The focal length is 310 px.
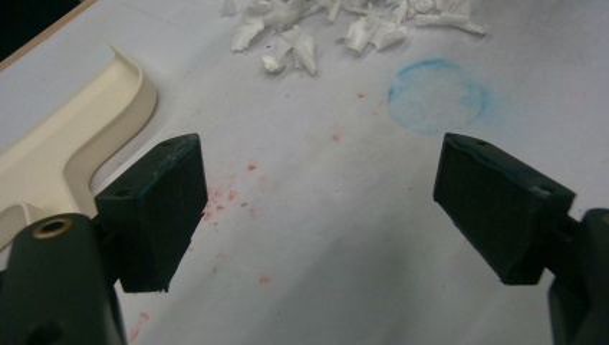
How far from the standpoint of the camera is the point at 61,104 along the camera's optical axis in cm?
25.2

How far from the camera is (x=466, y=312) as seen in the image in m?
0.105

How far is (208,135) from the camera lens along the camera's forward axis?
0.603 ft

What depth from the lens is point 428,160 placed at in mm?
137

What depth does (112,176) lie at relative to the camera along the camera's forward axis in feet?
0.618

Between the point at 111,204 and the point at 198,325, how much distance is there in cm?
8.3

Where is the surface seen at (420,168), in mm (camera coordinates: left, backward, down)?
(-50, -136, -2)

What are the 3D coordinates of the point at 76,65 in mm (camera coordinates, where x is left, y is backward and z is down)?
(208, -282, -98)

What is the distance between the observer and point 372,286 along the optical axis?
11.7 centimetres

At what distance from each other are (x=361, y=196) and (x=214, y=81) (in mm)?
133

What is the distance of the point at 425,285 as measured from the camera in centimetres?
11.2

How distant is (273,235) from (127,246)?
0.248 ft

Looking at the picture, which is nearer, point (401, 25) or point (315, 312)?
point (315, 312)

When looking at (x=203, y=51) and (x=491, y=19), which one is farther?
(x=203, y=51)

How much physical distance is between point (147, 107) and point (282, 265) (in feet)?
0.470

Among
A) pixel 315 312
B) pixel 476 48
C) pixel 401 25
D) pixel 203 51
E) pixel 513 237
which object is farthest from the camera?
pixel 203 51

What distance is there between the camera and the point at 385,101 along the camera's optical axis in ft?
0.526

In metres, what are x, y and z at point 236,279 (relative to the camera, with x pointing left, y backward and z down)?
(0.029, -0.134, 0.046)

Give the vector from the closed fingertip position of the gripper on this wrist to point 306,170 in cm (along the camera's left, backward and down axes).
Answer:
(0.4, -4.5, 0.3)

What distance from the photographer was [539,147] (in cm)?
12.6

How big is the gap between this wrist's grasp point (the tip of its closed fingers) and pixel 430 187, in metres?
0.054

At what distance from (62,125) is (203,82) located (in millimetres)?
117

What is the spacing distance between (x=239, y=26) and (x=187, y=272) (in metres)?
0.184

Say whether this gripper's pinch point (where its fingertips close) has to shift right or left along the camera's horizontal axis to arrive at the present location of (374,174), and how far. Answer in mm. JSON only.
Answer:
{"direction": "right", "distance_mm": 27}

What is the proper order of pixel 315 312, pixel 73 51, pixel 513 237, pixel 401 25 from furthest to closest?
pixel 73 51 > pixel 401 25 > pixel 315 312 > pixel 513 237

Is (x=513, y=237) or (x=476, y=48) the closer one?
(x=513, y=237)

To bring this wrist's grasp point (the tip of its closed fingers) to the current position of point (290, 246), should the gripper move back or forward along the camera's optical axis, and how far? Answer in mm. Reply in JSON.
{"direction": "forward", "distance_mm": 27}
